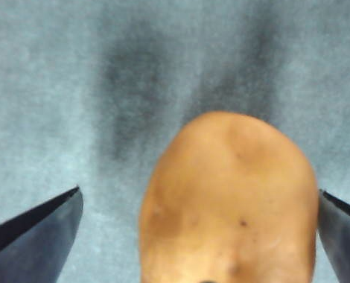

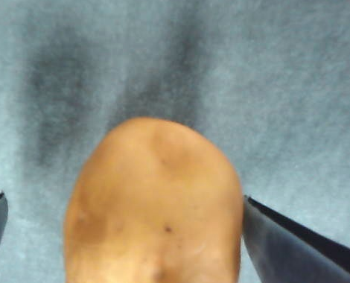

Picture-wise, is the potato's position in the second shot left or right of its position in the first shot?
left
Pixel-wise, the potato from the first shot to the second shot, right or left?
left
